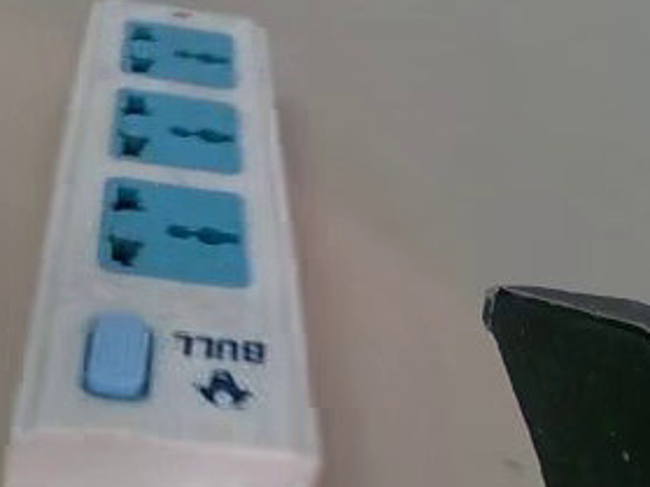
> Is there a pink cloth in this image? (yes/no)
No
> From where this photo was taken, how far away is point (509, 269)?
11.6 in.
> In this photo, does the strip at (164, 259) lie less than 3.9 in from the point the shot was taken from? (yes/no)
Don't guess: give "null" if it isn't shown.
No
